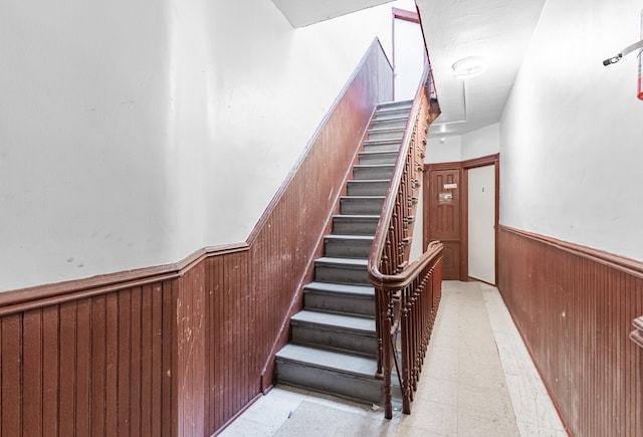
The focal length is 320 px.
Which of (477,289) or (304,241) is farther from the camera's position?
(477,289)

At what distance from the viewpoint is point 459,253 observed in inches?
212

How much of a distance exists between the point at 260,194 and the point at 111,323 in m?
1.18

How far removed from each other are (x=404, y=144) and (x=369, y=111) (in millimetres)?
2273

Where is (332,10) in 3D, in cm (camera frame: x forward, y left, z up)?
(222, -7, 143)

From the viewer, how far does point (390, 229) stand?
2.09 metres

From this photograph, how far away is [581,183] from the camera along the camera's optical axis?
159 centimetres

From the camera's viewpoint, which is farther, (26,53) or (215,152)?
(215,152)

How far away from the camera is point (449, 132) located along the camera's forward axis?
523 cm

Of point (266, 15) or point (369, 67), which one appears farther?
point (369, 67)

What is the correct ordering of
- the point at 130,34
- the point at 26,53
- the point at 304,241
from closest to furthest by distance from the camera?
the point at 26,53
the point at 130,34
the point at 304,241

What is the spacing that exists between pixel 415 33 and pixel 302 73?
14.2ft

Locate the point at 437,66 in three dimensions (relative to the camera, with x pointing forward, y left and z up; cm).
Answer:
(301, -108, 141)

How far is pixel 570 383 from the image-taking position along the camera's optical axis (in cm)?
172

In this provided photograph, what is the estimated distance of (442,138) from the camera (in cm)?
548

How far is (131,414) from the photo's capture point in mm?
1116

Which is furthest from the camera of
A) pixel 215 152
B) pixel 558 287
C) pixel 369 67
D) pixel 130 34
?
pixel 369 67

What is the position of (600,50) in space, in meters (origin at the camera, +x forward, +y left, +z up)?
(1.39, -1.19, 0.72)

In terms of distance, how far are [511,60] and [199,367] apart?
133 inches

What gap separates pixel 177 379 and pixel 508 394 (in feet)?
6.51

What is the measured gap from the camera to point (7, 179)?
0.79m

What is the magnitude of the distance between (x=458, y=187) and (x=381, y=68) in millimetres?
2316

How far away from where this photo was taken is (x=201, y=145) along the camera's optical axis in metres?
1.50
